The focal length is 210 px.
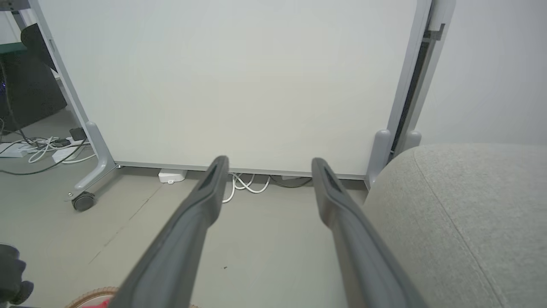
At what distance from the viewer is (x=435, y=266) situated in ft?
0.626

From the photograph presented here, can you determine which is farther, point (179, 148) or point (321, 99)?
point (179, 148)

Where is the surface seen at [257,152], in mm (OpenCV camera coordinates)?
(-46, -3, 685)

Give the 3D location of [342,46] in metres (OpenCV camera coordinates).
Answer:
(0.167, -0.251, 0.489)

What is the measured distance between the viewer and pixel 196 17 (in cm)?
49.9

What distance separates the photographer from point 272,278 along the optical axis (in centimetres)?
48.9

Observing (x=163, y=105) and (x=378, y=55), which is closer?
(x=378, y=55)

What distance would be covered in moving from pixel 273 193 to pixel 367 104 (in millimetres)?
409

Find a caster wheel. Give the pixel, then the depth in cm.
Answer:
[82,200], 67.8 cm

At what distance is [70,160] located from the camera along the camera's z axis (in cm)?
96.5

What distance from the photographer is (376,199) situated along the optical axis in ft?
1.125

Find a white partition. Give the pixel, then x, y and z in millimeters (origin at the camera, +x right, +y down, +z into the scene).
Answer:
[222,85], at (-136, -187, 581)

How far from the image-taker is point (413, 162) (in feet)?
0.996

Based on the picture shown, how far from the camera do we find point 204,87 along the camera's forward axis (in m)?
0.593

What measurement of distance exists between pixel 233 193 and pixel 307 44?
1.698 ft

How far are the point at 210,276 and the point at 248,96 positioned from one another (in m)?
0.469

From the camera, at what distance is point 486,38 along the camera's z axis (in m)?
0.429

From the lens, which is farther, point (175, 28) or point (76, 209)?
point (76, 209)

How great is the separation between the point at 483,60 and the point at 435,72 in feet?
0.334
